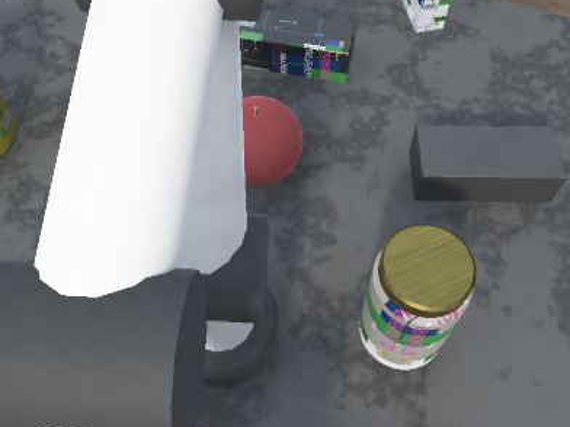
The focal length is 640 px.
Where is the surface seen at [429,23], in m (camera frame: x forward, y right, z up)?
(0.646, 0.148, 0.194)

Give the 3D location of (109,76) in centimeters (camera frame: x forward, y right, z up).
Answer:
(21.6, -6.0, 4.7)

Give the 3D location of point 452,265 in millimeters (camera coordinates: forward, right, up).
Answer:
(395, 103, -31)

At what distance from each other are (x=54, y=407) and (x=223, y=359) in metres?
0.264

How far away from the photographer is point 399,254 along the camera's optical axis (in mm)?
398

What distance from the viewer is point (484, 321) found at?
50.3cm

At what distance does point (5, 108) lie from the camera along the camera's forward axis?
0.567m

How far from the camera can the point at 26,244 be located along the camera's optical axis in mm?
537

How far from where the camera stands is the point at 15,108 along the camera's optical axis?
0.608 m

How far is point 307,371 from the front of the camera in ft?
1.591

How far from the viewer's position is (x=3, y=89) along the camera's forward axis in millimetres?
620

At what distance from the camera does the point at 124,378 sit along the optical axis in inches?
7.61

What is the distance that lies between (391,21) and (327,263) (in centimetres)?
28.9

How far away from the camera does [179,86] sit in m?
0.223
